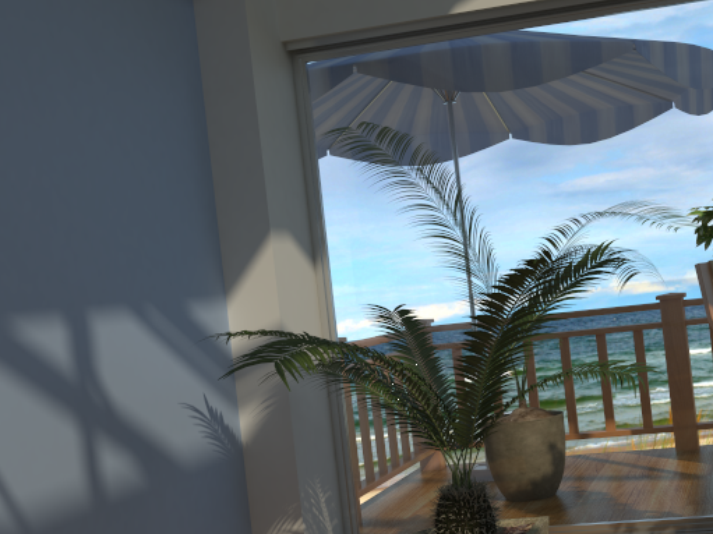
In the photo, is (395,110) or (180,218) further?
(395,110)

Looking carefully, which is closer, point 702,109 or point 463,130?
point 702,109

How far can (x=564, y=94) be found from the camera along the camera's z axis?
4.58 m

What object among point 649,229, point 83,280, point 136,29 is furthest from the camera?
point 649,229

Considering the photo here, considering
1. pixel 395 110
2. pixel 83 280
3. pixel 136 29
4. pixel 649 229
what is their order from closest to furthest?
pixel 83 280 → pixel 136 29 → pixel 649 229 → pixel 395 110

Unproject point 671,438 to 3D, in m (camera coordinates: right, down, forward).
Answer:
(1.16, 0.63, 4.46)

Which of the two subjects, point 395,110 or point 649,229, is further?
point 395,110

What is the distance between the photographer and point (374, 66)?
15.8 feet

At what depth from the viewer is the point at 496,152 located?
4.67 metres

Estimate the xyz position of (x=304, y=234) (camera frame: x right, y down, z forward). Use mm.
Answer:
(-195, -123, 4822)

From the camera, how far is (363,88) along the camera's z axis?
4834mm

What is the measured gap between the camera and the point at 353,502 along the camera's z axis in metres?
4.86

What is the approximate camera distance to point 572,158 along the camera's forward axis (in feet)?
15.0

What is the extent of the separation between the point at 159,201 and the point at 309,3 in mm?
1090

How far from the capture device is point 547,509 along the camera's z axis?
4.62m

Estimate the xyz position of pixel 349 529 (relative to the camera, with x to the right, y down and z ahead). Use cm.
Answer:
(-2, 103, 485)

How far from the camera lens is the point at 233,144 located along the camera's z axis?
4.55 m

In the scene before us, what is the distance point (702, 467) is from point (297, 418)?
1.49 metres

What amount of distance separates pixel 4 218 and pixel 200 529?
1353 mm

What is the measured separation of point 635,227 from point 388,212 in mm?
957

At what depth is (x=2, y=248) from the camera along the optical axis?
333cm

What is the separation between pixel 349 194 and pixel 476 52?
0.74 meters

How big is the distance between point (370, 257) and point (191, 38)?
3.45 feet
